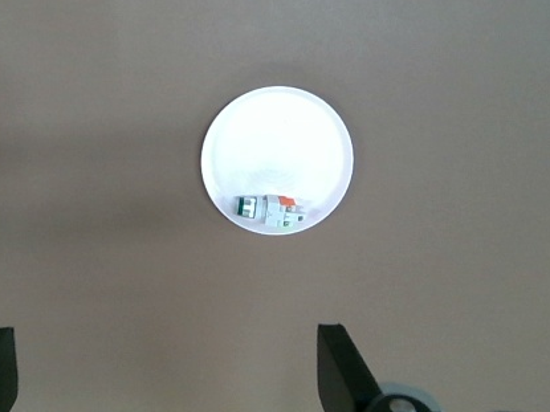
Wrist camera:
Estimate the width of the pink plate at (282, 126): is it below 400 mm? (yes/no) yes
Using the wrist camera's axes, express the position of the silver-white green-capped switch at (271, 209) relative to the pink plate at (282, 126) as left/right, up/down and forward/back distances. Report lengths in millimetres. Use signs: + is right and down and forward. (-16, 101, -10)
